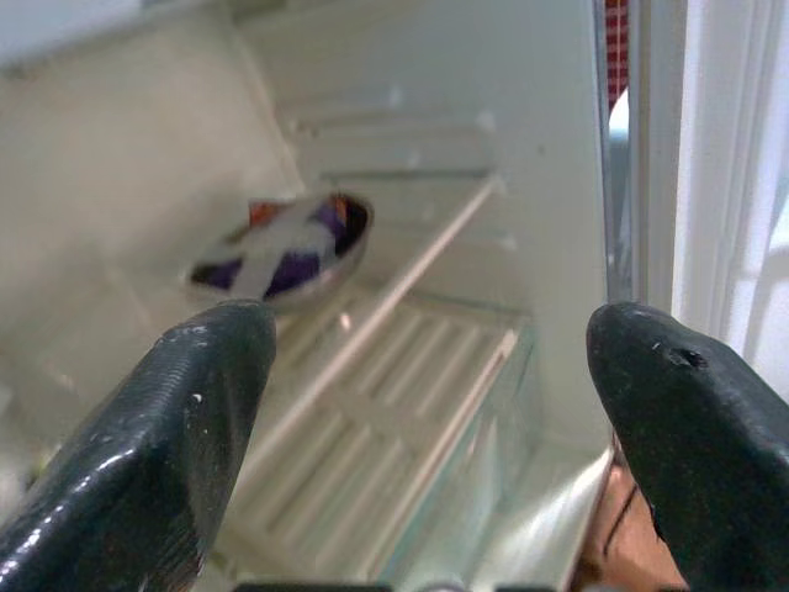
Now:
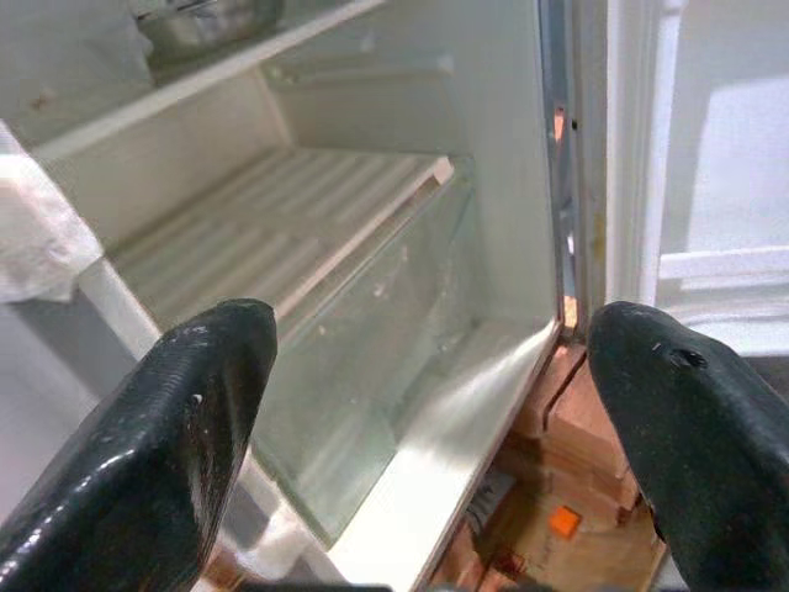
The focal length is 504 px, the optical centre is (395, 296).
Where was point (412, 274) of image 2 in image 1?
[482, 441]
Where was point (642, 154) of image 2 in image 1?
hidden
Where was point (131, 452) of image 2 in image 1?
on the gripper
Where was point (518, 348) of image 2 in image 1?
[576, 481]
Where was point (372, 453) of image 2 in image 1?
out of view
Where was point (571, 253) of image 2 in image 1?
hidden
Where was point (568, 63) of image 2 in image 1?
[633, 259]
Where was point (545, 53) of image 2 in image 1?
[610, 249]
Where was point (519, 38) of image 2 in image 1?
[585, 235]
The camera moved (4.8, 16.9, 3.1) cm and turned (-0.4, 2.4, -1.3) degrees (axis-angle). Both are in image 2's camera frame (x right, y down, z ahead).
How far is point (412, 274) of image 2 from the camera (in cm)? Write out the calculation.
In image 1: (482, 441)
Lens distortion: small
Without the rotation = (482, 441) rotated by (0.4, -2.4, 1.3) degrees = (457, 438)
Parallax in y = 438 - 274 = 164 px
Pixels from centre = 438 - 296 = 142 px
Depth = (focal length · move down - pixels from centre · move ahead) / parallax = (504 · 16.9 - 142 · 3.1) / 164 = (8517.6 - 440.2) / 164 = 8077.4 / 164 = 49.3 cm
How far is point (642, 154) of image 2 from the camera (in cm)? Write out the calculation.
In image 1: hidden, so can't triangulate
Estimated depth ≈ 39.3 cm
